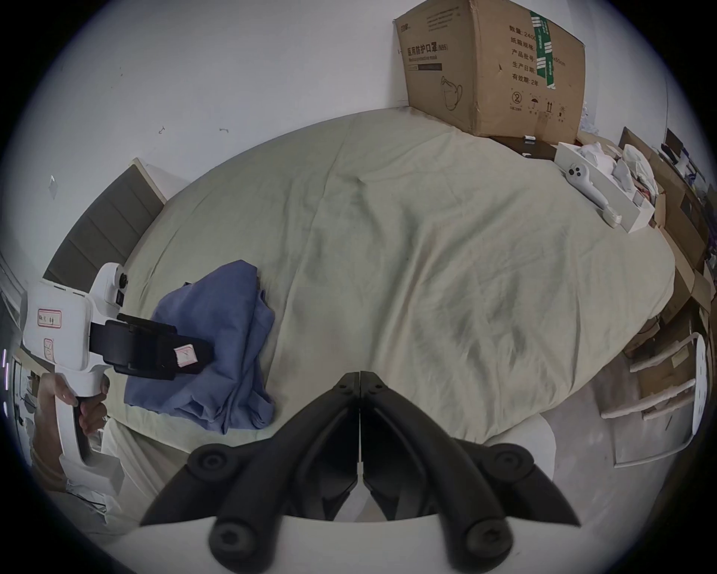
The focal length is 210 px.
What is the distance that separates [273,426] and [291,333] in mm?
96

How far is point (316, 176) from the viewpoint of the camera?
0.403 m

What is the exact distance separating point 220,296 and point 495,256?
31.7cm

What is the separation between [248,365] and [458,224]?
0.969 ft

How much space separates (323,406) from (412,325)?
13.1 cm

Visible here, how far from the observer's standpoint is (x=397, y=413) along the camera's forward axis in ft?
0.222

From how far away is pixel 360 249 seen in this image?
0.255 metres

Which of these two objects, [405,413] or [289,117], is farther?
[289,117]

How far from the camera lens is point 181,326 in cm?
19.2

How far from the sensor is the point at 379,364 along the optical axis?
0.575ft

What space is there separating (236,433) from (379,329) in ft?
0.602

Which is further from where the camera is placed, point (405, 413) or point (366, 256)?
point (366, 256)

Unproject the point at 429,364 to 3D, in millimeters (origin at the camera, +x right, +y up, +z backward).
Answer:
(61, -65, -167)

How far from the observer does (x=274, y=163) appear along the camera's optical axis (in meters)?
0.537

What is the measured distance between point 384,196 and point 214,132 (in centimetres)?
108.8

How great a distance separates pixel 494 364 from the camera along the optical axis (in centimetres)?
15.3

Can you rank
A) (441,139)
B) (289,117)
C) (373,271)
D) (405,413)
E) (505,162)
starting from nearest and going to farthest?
(405,413), (373,271), (505,162), (441,139), (289,117)

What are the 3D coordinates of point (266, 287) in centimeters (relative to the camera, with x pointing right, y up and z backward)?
(-11.6, -0.1, -25.3)

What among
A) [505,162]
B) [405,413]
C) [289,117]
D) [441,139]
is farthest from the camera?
[289,117]

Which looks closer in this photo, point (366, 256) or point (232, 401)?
point (232, 401)

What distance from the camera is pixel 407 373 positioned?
0.167 meters

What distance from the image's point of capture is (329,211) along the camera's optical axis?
1.027ft

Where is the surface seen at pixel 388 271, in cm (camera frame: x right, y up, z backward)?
(3.3, 1.8, -22.9)
